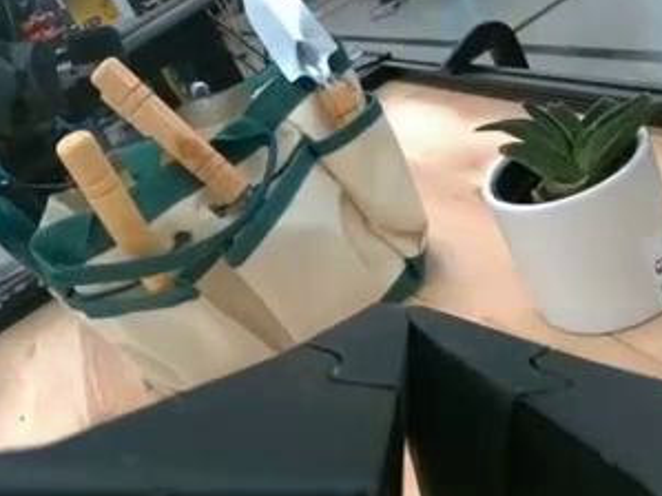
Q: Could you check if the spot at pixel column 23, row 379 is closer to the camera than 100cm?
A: Yes
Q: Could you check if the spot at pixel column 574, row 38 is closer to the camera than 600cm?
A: Yes
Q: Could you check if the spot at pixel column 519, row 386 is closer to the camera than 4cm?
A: No
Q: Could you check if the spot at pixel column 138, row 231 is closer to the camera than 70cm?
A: Yes
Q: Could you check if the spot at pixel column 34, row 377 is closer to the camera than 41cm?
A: No
